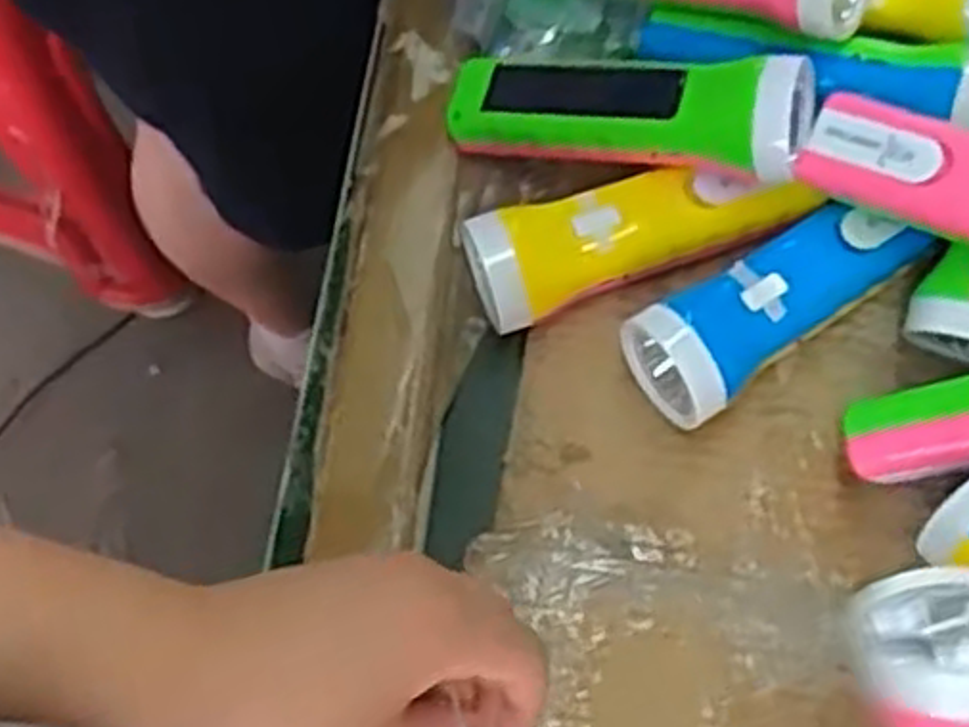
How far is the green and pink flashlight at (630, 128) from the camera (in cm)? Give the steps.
Endpoints: (445, 119), (812, 119)
Physical size: about 16.1 cm
Apparent size = 812 - 445 = 367 px
Focal length: about 1220 px
Distance = focal length * physical size / apparent size = 1220 * 16.1 / 367 = 53.5 cm
